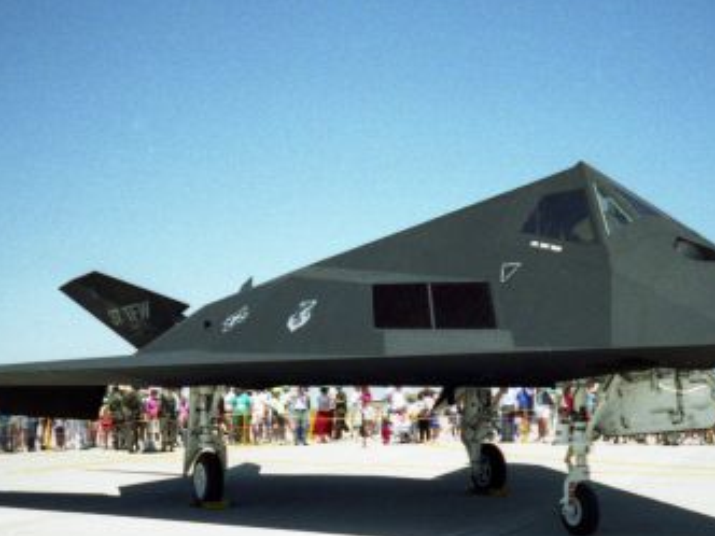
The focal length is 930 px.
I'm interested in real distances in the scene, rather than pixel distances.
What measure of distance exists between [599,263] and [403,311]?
216cm

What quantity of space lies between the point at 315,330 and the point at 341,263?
110 centimetres

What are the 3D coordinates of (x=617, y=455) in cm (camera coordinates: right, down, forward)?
(615, 445, 2215)

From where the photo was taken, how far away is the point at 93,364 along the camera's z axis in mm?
11737

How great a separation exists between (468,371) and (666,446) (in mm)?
17510

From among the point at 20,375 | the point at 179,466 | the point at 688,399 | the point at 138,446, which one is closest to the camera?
the point at 688,399

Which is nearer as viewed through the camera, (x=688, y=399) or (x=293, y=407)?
(x=688, y=399)

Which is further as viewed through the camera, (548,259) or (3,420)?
(3,420)

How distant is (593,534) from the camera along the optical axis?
31.0 feet

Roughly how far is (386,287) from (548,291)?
1.89 meters

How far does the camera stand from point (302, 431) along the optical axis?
88.7 ft

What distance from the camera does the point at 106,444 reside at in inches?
1078

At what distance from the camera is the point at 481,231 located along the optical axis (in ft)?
32.7

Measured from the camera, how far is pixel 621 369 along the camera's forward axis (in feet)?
29.6

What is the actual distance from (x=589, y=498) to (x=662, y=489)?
5627mm

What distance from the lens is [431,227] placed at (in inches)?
416

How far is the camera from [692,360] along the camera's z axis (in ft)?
27.4

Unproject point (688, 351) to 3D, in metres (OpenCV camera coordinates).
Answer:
(2.73, 0.70, 7.79)

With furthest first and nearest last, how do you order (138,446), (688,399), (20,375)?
(138,446) > (20,375) > (688,399)

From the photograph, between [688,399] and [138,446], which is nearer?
[688,399]

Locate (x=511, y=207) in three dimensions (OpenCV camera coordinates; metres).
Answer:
(1.61, -0.62, 9.87)

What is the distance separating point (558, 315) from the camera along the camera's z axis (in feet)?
28.4

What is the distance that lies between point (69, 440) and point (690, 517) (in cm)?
2248
